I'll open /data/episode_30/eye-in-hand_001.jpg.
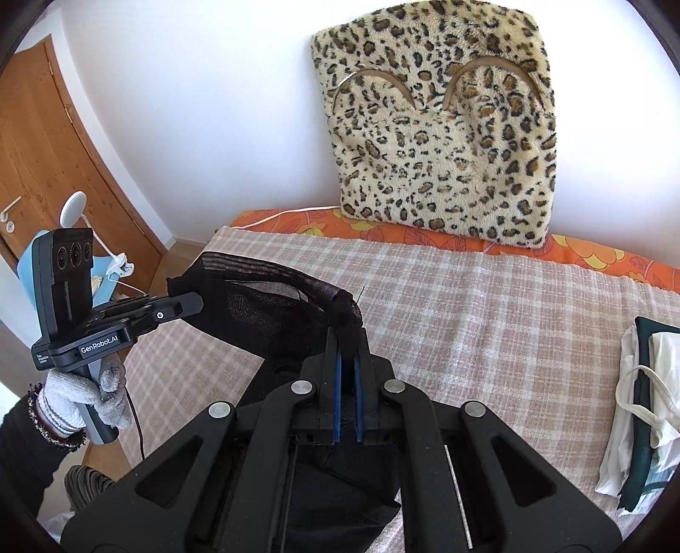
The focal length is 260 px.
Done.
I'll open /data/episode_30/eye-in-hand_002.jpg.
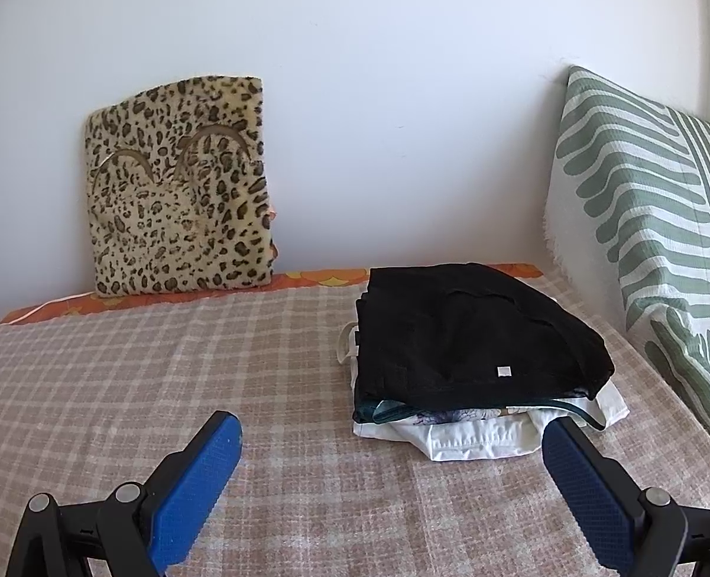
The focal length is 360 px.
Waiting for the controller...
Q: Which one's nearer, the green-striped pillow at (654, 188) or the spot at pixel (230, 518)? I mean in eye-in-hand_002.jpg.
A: the spot at pixel (230, 518)
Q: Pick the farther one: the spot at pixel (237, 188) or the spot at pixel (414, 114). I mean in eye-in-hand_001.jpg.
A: the spot at pixel (237, 188)
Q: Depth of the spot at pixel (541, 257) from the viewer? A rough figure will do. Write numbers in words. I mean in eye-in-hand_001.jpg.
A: thirty centimetres
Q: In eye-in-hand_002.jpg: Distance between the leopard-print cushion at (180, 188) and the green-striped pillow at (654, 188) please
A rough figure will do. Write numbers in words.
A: eighty centimetres
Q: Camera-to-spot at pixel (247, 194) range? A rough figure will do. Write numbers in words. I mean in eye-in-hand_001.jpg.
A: seventy-five centimetres
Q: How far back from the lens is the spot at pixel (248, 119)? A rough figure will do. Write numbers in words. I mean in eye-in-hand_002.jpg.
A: fifty centimetres
